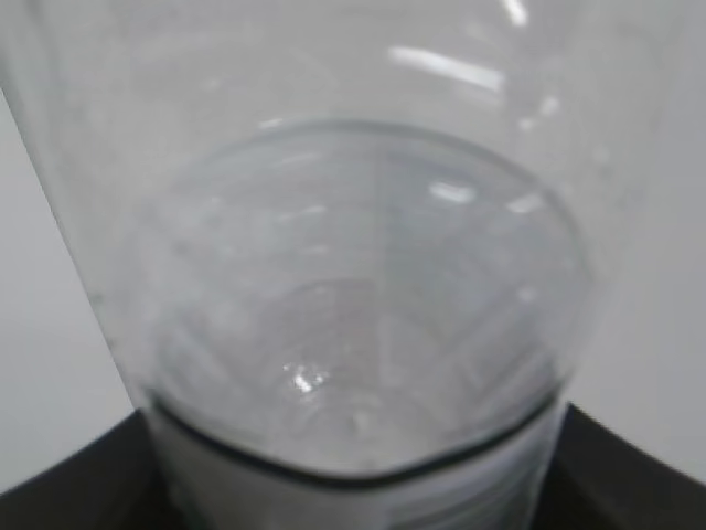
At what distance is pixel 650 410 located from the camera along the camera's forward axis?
0.30 meters

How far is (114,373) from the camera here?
0.46m

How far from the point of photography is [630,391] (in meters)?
0.31

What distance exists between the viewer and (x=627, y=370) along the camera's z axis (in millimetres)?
311

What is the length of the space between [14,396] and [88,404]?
0.06 metres

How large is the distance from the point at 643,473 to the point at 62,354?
45.8 cm

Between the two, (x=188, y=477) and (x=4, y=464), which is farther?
(x=4, y=464)

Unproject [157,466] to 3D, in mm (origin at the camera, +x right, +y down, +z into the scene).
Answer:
(-26, 29, 72)

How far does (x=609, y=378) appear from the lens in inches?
12.40

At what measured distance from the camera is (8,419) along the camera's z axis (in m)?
0.36

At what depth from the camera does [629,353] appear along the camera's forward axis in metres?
0.31

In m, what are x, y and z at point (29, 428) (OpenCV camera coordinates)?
(-0.221, 0.124, 0.369)

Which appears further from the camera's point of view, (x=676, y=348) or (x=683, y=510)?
(x=676, y=348)

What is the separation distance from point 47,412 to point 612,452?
1.360 feet

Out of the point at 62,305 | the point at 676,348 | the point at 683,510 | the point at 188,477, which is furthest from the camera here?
the point at 62,305

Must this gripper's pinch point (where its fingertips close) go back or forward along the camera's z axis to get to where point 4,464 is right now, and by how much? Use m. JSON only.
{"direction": "forward", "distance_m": 0.219}

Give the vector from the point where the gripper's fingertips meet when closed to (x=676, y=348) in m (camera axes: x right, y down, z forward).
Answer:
(0.179, 0.032, 0.181)

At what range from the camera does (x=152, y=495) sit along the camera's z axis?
6.6 centimetres

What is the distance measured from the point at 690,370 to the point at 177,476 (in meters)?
0.31

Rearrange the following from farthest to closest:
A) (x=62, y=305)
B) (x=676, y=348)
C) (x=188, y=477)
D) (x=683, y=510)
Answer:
(x=62, y=305) > (x=676, y=348) > (x=188, y=477) > (x=683, y=510)

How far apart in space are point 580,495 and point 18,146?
2.152 ft

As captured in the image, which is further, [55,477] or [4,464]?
[4,464]

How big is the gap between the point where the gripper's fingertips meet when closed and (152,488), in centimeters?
5.9

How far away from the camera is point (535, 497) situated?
0.08 meters

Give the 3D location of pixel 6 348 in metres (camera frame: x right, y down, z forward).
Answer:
(-0.255, 0.075, 0.398)

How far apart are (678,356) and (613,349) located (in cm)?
3.2

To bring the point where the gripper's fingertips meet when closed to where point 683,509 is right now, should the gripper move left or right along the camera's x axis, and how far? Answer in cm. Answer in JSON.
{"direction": "right", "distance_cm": 3.8}
